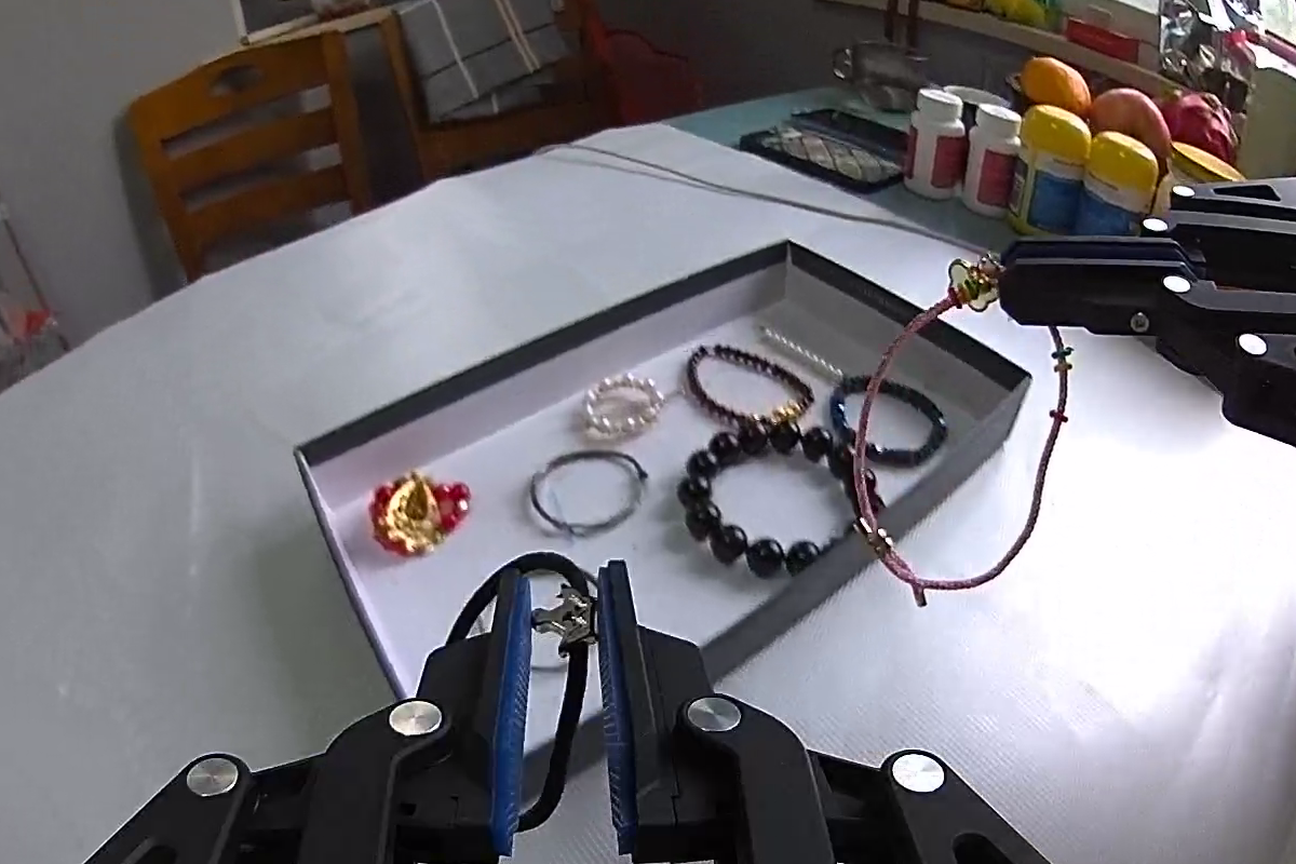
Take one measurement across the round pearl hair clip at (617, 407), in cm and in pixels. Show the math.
Real span ≈ 4.1 cm
Edges: (584, 416), (665, 395)
Span in pixels = √((665 - 584)² + (416 - 395)²) = 84 px
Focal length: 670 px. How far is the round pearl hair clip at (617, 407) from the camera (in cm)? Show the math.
Depth = focal length · real span / span in pixels = 670 · 4.1 / 84 = 32.7 cm
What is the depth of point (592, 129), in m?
1.218
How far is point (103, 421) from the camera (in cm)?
37.7
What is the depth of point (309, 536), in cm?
28.6
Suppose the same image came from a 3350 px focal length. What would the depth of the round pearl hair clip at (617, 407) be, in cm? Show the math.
Depth = focal length · real span / span in pixels = 3350 · 4.1 / 84 = 163.5 cm
